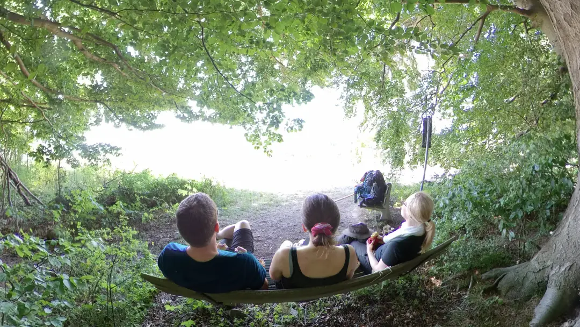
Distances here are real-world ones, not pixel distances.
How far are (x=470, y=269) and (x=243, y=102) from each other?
94.1 inches

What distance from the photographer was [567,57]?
7.23ft

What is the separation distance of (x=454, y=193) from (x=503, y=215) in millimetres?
423

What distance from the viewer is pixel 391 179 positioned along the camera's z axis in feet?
17.7

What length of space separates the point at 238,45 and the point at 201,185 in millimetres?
3423

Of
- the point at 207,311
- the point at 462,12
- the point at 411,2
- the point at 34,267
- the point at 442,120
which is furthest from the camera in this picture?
the point at 442,120

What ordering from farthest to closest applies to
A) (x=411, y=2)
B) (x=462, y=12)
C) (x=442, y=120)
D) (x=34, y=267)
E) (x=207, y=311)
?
(x=442, y=120) > (x=462, y=12) > (x=207, y=311) > (x=34, y=267) > (x=411, y=2)

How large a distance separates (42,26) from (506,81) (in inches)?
150

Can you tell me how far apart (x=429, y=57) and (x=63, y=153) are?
5.07 m

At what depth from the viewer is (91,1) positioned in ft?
8.30

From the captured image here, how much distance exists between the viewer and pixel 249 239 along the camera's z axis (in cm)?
255

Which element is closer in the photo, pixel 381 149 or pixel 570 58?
pixel 570 58

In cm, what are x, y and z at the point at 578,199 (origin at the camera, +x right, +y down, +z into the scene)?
(180, 22, 224)

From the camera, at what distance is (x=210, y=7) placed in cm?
203

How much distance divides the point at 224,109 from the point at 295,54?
1099 mm

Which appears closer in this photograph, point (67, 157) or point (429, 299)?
point (429, 299)

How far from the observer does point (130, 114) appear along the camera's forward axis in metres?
4.25

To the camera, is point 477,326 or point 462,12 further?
point 462,12

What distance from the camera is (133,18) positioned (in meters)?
2.24

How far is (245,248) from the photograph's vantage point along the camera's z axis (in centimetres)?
244

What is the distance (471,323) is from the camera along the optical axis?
2240mm

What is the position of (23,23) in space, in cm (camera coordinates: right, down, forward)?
(-170, -89, 230)

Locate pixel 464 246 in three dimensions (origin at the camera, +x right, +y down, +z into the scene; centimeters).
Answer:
(140, 66, 288)
